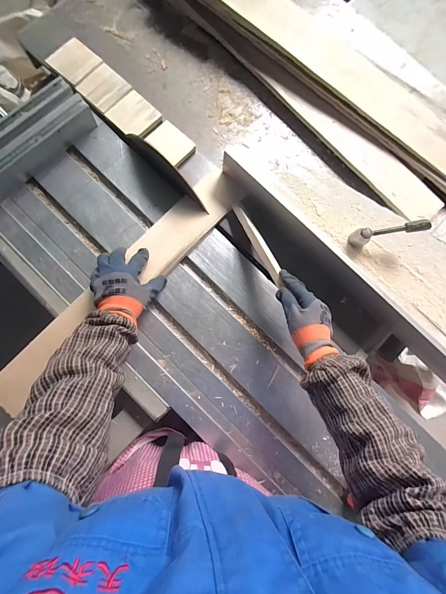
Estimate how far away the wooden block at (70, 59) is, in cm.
64.6
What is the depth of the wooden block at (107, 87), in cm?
63.7
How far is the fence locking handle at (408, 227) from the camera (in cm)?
53.2
